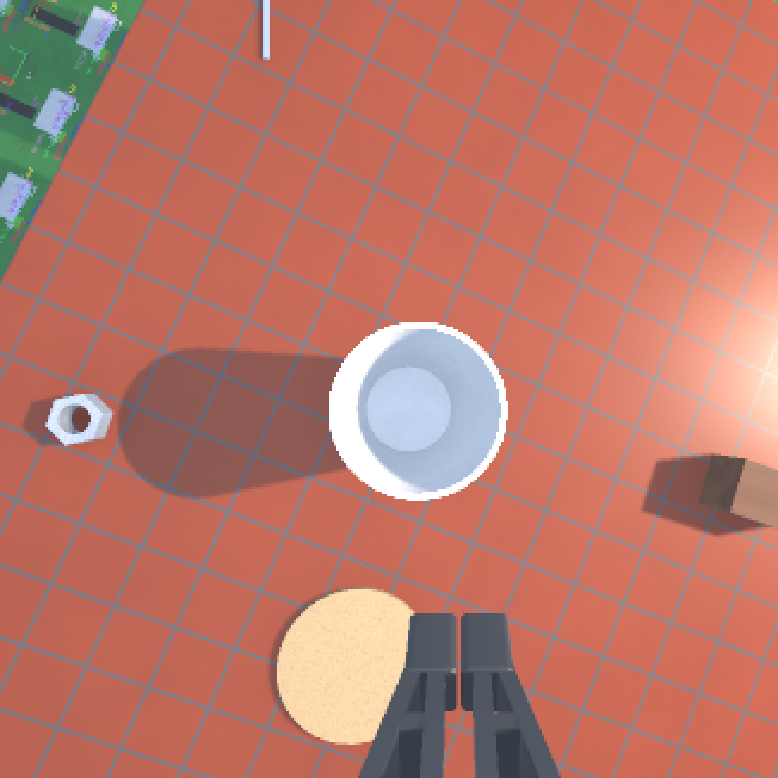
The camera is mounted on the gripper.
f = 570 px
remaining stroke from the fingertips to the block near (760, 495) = 20.6 cm
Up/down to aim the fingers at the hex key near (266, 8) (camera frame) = up
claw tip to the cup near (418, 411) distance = 22.8 cm
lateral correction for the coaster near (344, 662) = left by 6.8 cm
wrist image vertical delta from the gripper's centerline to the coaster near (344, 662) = down by 17.0 cm
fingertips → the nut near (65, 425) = 29.4 cm
